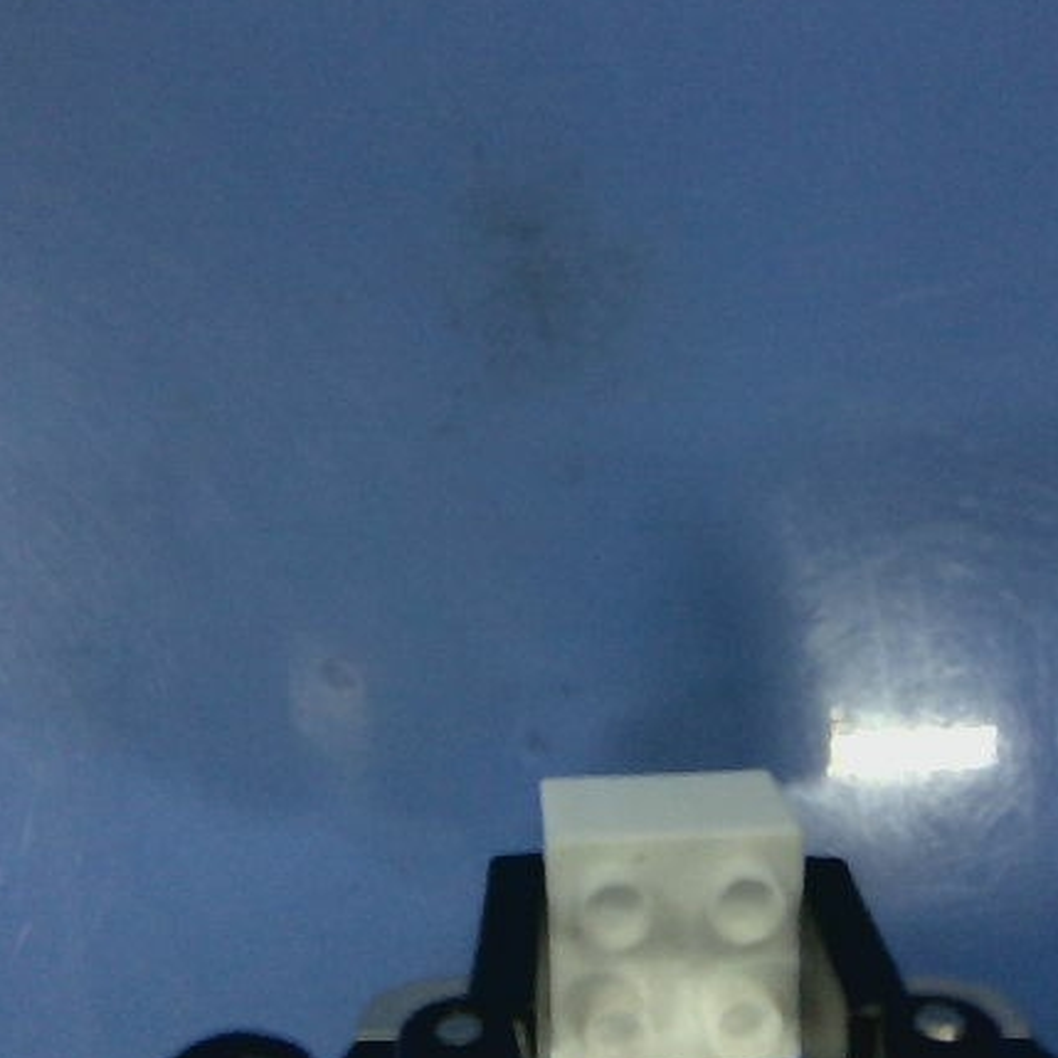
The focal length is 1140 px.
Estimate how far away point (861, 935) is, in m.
0.133
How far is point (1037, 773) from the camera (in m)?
0.170
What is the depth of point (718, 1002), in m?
0.142
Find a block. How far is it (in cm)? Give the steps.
Position in the image: (674, 871)
Edges: (548, 926), (797, 921)
Apparent size = sqrt((797 - 548)**2 + (926 - 921)**2) = 249 px
Real size ~ 3.1 cm
Distance from the camera = focal length * real size / apparent size = 1140 * 3.1 / 249 = 14.2 cm
